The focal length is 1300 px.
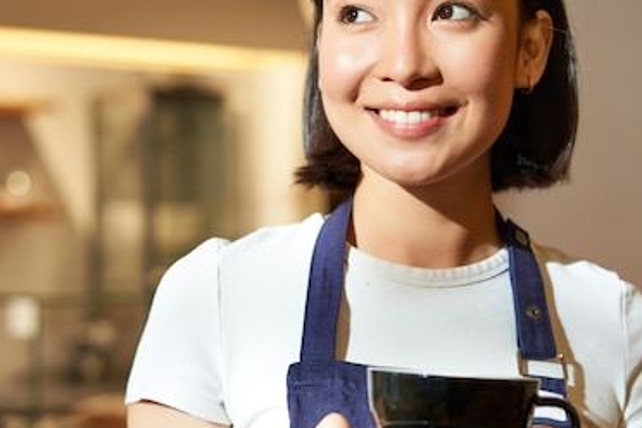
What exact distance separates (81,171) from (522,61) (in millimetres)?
5489

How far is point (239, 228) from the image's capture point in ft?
20.9

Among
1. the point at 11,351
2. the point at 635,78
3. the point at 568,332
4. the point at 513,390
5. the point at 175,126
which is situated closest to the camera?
the point at 513,390

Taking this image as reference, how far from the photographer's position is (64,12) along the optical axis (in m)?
2.88

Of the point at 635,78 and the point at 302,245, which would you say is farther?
the point at 635,78

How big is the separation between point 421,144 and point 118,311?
118 inches

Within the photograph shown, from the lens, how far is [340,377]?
1.10 meters

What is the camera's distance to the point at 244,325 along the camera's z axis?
45.8 inches

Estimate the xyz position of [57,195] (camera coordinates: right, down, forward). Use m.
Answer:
(-1.30, -0.09, 6.42)

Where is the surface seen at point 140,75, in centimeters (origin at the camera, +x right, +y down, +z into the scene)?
(-87, -67, 628)

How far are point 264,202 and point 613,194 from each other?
3.62m

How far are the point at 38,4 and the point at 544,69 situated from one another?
1.82 metres

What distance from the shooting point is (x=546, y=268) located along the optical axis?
123 cm

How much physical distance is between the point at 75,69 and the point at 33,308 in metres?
3.08

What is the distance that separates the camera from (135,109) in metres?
6.25

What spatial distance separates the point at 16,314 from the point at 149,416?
2648mm

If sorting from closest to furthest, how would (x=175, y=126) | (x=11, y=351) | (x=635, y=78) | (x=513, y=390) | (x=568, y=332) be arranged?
(x=513, y=390), (x=568, y=332), (x=635, y=78), (x=11, y=351), (x=175, y=126)

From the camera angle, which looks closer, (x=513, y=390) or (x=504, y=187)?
(x=513, y=390)

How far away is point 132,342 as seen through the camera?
4096 millimetres

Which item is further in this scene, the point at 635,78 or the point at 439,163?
the point at 635,78

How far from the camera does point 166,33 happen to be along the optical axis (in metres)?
2.99

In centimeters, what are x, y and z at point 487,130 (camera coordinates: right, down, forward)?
(14, -7, 111)

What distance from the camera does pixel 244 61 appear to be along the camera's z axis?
10.8 ft
